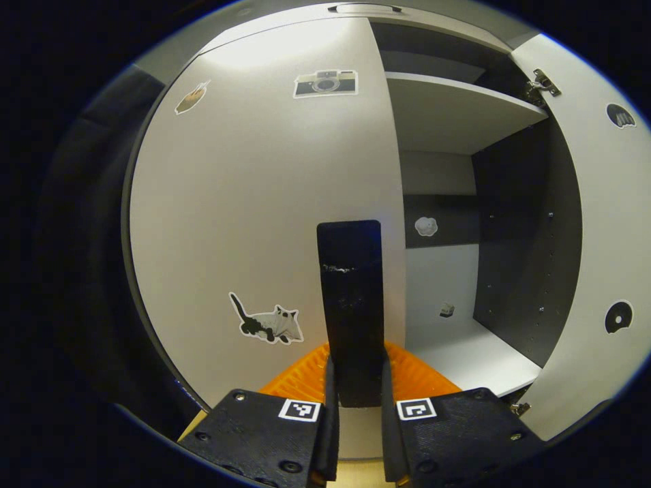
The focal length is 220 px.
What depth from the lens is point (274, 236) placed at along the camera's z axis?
5.61 inches

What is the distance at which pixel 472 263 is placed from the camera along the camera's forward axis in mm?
369

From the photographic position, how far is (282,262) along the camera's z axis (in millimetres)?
143

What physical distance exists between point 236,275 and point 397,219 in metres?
0.121

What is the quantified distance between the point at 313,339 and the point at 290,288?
4.7 cm

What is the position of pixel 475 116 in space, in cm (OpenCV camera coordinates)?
(19.6, -20.6, 19.8)

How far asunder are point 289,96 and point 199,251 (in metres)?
0.153

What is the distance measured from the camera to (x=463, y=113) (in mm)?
198

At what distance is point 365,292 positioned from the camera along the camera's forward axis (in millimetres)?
104

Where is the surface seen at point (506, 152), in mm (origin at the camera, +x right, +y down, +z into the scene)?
(292, -181, 238)

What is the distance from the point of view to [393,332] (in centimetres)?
13.5

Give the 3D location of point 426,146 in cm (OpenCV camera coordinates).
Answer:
(18.4, -21.3, 34.4)

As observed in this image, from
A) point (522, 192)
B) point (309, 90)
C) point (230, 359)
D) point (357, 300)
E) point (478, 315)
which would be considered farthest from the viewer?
point (478, 315)

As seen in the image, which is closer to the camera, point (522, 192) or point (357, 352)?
point (357, 352)

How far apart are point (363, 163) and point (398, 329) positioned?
13.0 centimetres

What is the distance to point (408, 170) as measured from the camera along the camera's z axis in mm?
373

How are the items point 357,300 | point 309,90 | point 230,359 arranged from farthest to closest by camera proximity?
point 230,359 > point 309,90 > point 357,300

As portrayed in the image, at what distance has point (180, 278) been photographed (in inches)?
6.30

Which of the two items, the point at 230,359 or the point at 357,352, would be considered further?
the point at 230,359

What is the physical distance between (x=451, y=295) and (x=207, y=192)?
1.480 ft

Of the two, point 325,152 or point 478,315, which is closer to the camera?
point 325,152

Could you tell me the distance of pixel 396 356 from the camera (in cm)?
10.9

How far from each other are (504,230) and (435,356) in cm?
28.1
